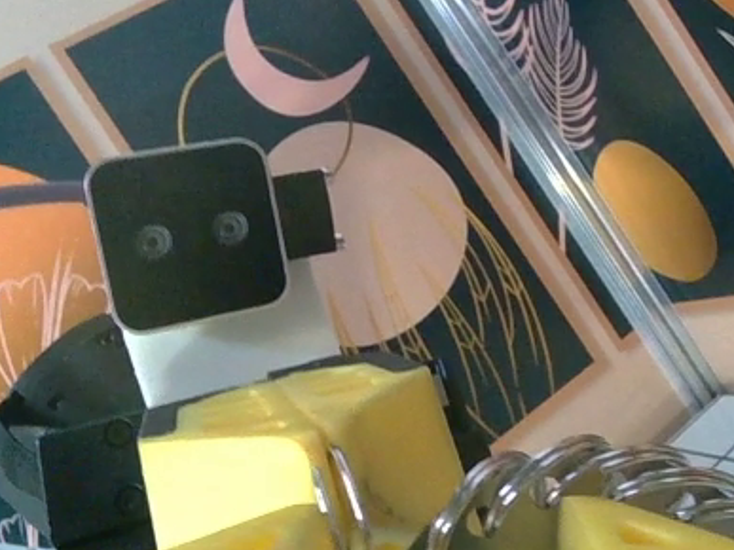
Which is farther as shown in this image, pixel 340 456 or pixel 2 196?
pixel 2 196

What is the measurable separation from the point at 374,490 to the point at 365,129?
0.78 meters

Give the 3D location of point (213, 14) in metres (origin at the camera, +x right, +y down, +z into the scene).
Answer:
(-0.167, -0.286, 0.831)

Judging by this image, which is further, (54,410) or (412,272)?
(412,272)

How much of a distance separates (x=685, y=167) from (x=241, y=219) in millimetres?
639

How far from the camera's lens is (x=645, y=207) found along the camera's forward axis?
807 millimetres

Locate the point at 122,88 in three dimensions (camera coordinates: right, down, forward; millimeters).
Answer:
(-255, -196, 802)

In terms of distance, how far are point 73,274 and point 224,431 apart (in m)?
0.71

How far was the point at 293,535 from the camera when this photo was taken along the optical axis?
8.1 cm

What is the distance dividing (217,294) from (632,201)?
28.55 inches

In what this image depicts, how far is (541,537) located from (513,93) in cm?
82.5

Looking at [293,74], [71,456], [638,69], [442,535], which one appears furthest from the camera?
[293,74]

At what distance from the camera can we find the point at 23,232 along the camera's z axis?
30.25 inches

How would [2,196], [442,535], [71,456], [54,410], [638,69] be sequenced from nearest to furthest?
[442,535], [71,456], [54,410], [638,69], [2,196]

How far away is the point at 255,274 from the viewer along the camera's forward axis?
18.6 centimetres

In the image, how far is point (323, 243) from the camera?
0.20 metres

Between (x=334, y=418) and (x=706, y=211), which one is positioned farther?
(x=706, y=211)

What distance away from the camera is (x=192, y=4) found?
0.83m

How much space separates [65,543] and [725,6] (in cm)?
59.7

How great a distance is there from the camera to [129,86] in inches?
31.68

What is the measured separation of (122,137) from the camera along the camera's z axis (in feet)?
2.62

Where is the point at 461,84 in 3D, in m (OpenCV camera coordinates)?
(0.114, -0.227, 0.883)

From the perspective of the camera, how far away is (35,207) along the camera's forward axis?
2.535ft
